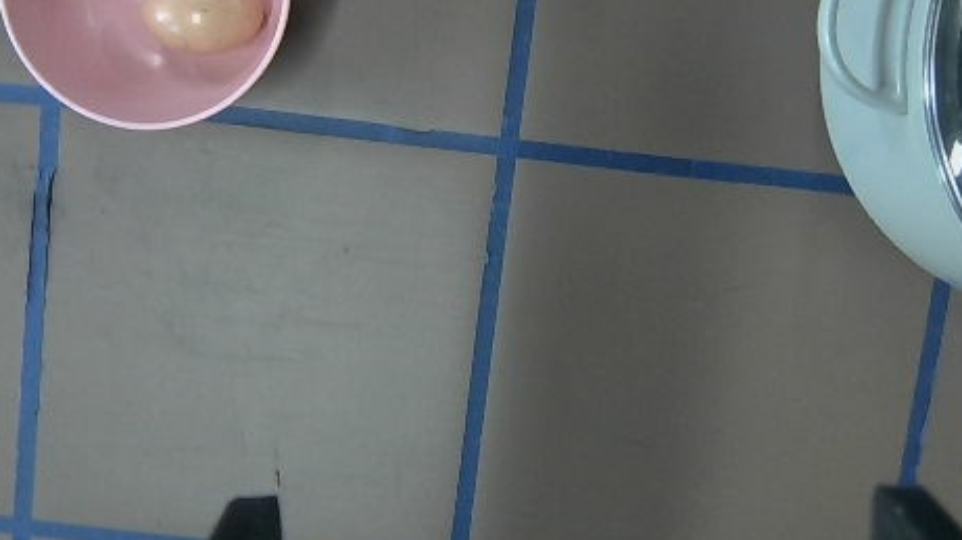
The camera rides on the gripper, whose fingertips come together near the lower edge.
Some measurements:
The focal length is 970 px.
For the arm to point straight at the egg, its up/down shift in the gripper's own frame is 10.1 cm up.
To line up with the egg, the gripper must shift left.
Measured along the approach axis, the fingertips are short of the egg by 31.7 cm.
